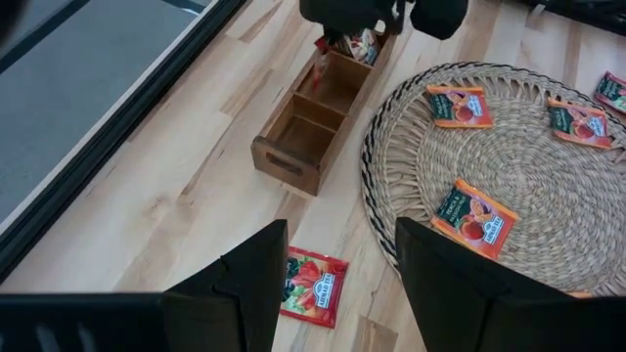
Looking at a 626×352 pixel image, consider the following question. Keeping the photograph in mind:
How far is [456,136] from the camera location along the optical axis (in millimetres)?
389

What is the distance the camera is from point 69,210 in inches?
12.68

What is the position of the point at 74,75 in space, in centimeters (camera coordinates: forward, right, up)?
(142.4, -109.0, 47.1)

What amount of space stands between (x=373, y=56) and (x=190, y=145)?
9.66 inches

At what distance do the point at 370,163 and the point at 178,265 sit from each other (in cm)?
22.9

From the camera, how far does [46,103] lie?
135.6cm

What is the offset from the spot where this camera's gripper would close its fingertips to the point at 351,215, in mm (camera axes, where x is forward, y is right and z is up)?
(233, 29, -20)

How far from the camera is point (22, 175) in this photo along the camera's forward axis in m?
1.224

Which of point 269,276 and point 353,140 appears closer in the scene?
point 269,276

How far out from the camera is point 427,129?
1.285 feet

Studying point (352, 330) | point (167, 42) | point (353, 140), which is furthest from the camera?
point (167, 42)

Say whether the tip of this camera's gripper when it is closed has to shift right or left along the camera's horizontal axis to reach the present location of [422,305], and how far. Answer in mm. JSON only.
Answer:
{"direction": "right", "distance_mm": 19}

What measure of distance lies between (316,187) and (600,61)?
48.2 centimetres

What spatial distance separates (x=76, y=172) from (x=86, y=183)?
0.014 meters

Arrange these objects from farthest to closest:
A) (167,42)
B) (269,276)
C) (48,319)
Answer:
(167,42) > (269,276) > (48,319)

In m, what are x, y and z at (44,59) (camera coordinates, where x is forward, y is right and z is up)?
(1.449, -1.248, 0.555)

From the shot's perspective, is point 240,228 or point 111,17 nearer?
point 240,228

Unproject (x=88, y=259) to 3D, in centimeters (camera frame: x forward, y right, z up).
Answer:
(30.4, -21.9, -7.8)

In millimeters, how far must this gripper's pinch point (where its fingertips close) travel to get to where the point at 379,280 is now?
227

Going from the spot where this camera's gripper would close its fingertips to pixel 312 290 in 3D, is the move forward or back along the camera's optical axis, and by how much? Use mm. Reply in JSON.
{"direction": "forward", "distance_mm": 194}

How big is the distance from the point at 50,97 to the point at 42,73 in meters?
0.145

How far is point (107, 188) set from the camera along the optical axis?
1.099 feet

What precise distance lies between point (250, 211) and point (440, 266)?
279mm

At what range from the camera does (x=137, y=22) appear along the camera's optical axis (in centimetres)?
158.2

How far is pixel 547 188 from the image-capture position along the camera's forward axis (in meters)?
0.367

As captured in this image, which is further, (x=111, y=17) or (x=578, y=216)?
(x=111, y=17)

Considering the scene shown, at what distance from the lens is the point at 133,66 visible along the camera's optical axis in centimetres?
146.4
